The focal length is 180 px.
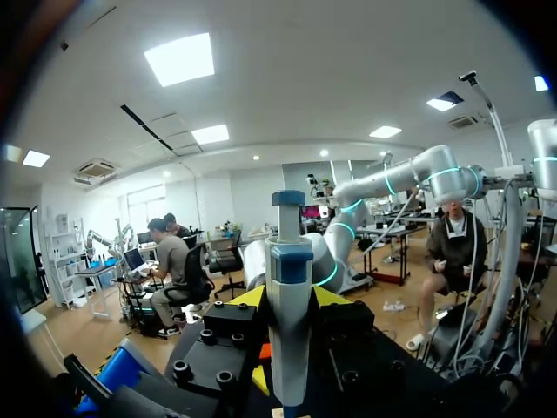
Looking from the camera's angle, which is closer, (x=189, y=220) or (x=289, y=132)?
(x=289, y=132)

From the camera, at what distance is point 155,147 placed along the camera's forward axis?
8.205 ft

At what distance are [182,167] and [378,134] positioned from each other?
4702mm

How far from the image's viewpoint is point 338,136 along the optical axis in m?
3.833

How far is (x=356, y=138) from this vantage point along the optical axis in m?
4.064

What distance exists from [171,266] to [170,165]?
2841 millimetres

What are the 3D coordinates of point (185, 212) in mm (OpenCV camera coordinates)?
(-2912, -176, 4730)

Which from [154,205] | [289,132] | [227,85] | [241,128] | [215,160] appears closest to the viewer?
[227,85]

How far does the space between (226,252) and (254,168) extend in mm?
2928

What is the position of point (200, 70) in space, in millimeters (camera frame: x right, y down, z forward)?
(-818, -1395, 1171)

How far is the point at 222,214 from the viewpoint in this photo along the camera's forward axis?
4939 mm

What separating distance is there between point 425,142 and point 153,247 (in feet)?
27.874

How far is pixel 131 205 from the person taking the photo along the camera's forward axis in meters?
4.314

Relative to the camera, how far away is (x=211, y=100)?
5.951 feet

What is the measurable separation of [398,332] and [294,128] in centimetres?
348.9

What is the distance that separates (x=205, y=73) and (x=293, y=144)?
279.5 cm

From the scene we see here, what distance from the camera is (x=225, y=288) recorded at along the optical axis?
265.7cm

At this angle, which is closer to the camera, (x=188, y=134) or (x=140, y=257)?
(x=140, y=257)

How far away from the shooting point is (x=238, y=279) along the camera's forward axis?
311.1 cm

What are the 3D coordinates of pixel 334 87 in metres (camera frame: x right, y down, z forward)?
(0.616, -1.712, 1.923)

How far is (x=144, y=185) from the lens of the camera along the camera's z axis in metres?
4.064

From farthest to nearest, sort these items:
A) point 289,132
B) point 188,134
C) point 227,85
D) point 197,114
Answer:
point 289,132, point 188,134, point 197,114, point 227,85

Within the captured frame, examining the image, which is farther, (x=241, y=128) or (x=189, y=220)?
(x=189, y=220)
